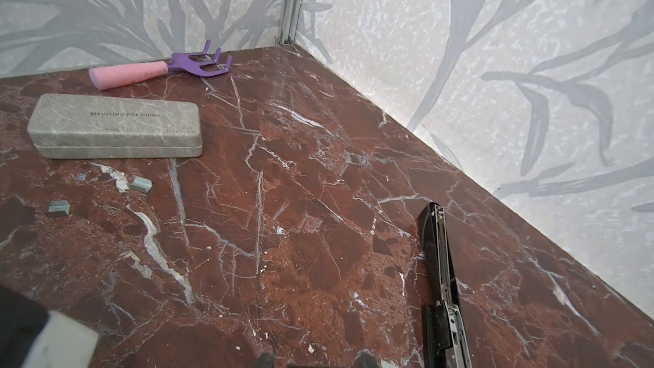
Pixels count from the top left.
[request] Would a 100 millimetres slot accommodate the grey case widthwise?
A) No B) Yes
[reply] B
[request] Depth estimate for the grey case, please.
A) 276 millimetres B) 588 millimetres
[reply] A
